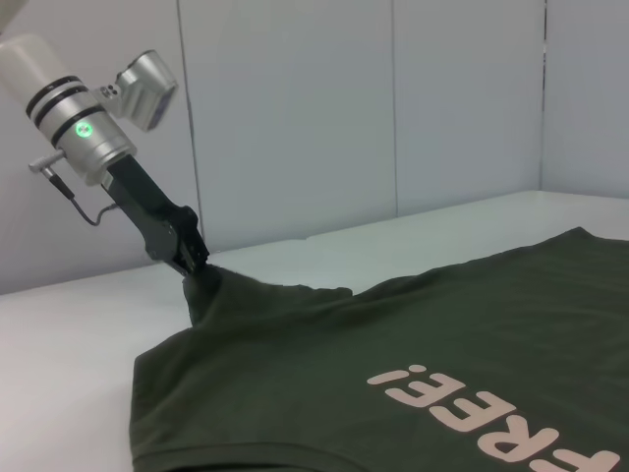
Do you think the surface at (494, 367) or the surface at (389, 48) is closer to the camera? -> the surface at (494, 367)
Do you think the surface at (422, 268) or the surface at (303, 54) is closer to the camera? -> the surface at (422, 268)
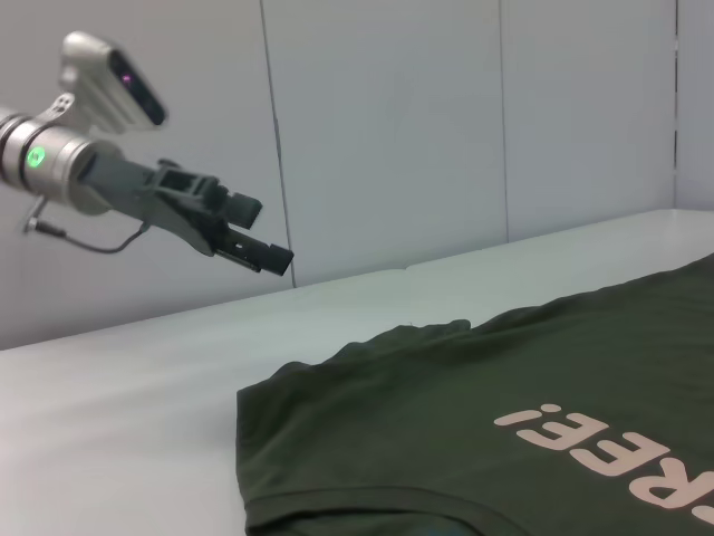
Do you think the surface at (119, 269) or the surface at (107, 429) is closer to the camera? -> the surface at (107, 429)
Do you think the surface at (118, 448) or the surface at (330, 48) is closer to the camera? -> the surface at (118, 448)
